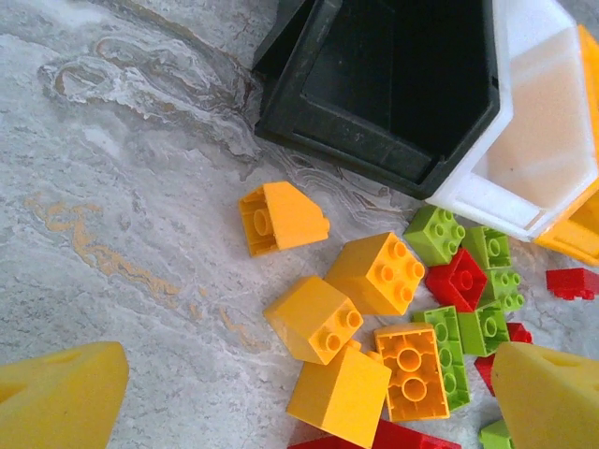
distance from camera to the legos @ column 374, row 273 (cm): 18.4
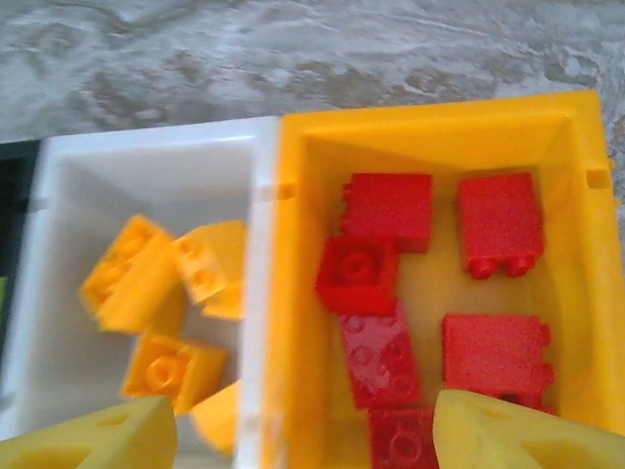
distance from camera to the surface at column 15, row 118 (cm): 33.4
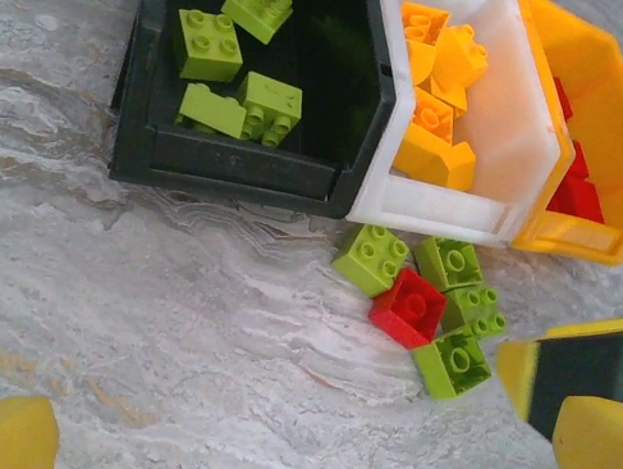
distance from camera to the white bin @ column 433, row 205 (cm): 28.6
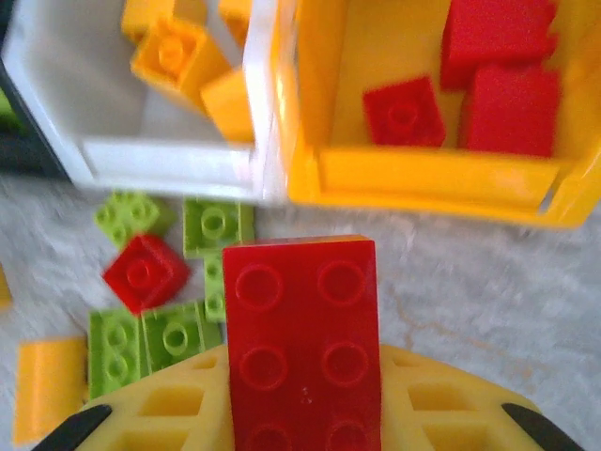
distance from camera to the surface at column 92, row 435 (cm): 5.5
